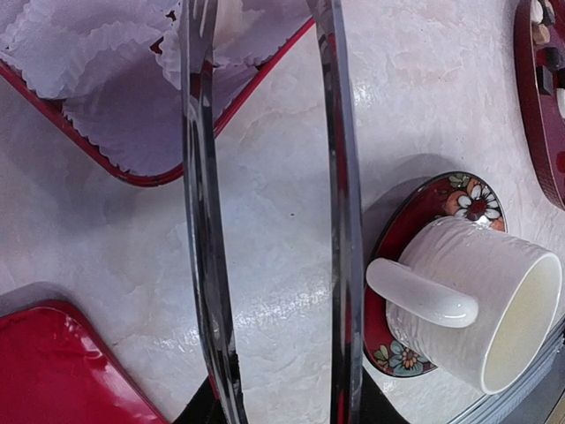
### What distance separates the point at (170,280) from the camera?
about 157 millimetres

### What's the z-distance of the point at (101,281) from the camera?
about 145 millimetres

### Could you estimate how far the point at (301,178) is from the camera?
about 172 millimetres

### Measure the straight-line distance from the point at (283,347) to the point at (463,362).
about 108 millimetres

### Give me the range from the camera to the point at (369,134).
about 182 millimetres

### Tell me which of the point at (463,362) and the point at (283,347) is more distant from the lens.
the point at (283,347)

### The point at (41,236): less than 100 millimetres from camera? (Y/N)
N

